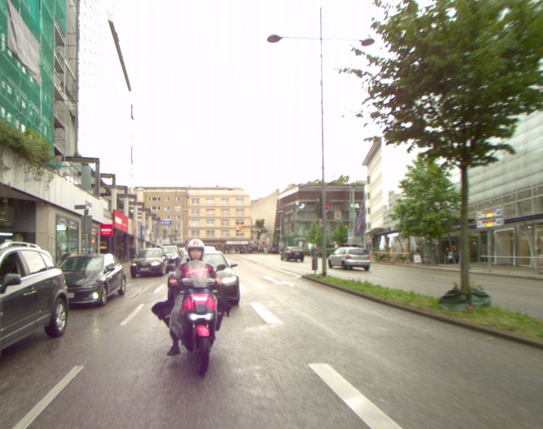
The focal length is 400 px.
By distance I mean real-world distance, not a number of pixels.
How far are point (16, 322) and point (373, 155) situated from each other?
285ft

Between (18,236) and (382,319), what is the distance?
16545 millimetres

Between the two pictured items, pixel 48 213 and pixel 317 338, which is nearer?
pixel 317 338

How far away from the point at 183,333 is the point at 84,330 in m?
4.08

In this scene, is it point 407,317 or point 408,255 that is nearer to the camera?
point 407,317

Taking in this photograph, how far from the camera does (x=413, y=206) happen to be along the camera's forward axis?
3444cm

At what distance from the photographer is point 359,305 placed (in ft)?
35.7

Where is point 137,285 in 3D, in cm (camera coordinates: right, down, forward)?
(-596, 314, 1642)

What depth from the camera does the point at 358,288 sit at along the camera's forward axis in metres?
13.4

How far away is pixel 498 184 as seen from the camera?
42.6 m

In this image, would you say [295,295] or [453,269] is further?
[453,269]

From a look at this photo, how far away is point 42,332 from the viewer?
5.60 metres

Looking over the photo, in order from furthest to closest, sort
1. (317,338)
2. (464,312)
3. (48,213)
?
1. (48,213)
2. (464,312)
3. (317,338)

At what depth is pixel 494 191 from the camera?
41.5m

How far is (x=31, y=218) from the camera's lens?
17.0m

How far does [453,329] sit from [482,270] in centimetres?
2384

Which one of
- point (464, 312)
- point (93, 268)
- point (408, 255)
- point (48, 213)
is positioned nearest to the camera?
point (464, 312)

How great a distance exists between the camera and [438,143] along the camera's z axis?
942 cm

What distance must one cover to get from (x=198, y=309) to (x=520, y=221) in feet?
121

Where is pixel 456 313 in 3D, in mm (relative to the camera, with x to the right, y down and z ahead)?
(3539, 2051, 8738)

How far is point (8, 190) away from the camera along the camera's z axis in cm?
1343

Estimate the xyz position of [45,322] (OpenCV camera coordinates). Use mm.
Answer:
(-3781, 1778, 5843)

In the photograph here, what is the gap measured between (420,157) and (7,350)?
8938 millimetres
